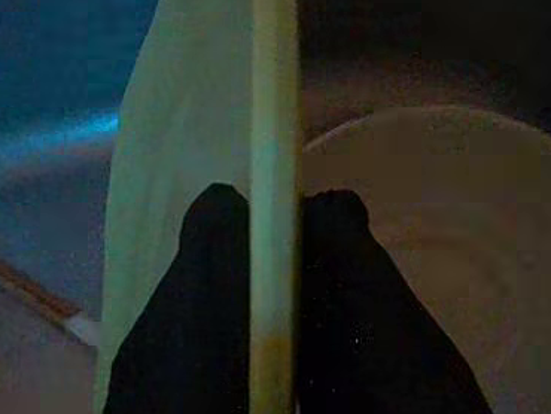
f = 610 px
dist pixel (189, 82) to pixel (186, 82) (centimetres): 0.3
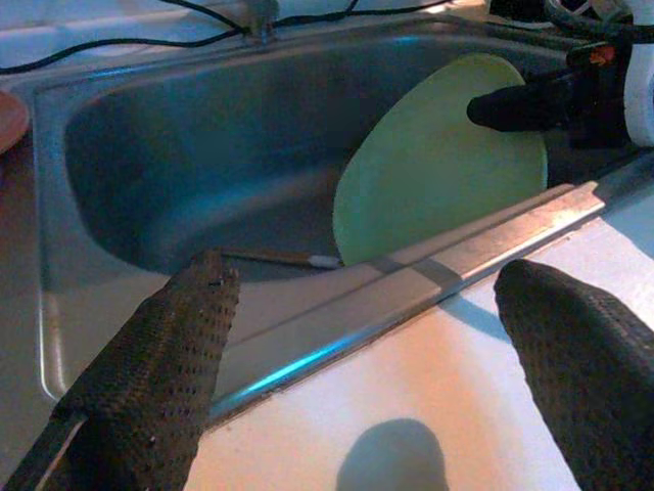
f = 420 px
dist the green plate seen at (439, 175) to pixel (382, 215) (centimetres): 7.3
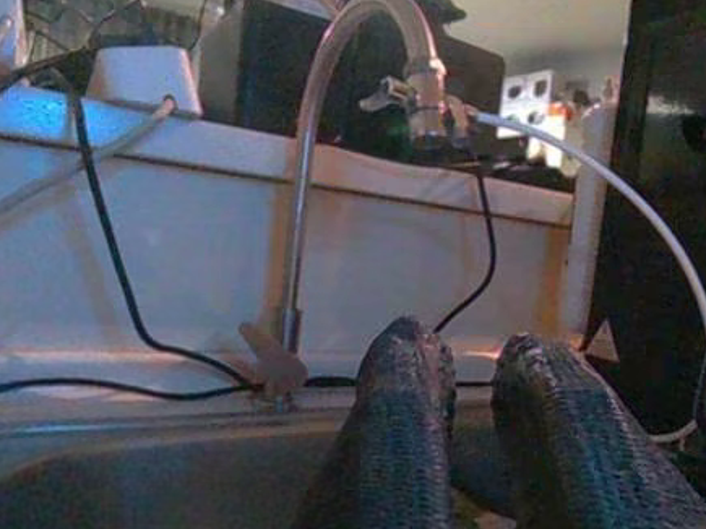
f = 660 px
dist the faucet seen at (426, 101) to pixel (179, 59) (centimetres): 20.9
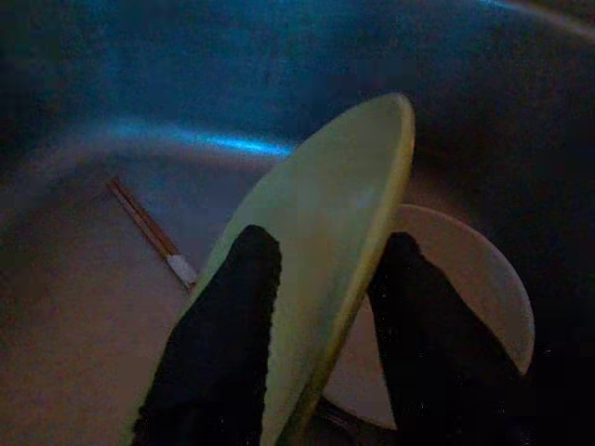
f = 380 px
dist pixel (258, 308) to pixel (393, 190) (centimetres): 4.0
